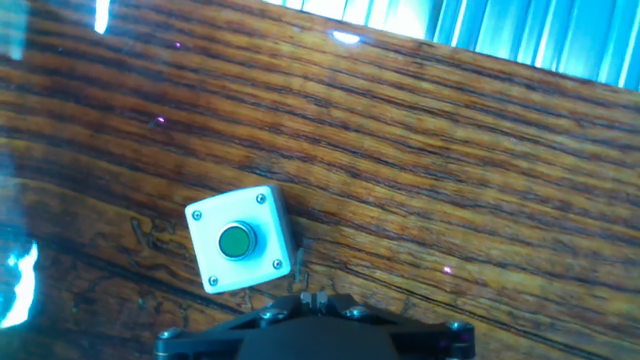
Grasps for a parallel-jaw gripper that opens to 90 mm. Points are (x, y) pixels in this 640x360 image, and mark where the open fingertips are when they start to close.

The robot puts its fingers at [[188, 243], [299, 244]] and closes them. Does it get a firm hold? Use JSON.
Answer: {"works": true}

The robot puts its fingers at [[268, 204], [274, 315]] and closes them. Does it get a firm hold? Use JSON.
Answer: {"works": false, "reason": "finger_hits_object"}

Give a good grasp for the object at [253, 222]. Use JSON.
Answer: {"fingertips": [[188, 250], [295, 223]]}

